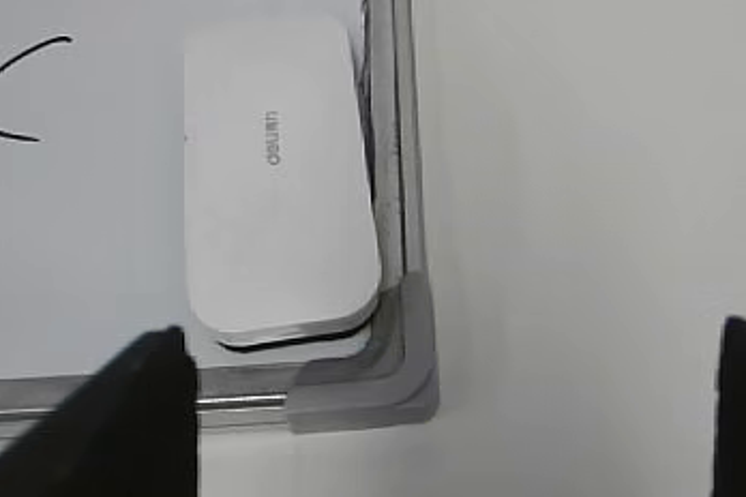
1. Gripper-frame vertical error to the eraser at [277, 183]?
7.6 centimeters down
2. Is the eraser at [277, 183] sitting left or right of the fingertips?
Left
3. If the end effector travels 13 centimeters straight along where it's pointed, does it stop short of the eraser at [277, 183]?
Yes
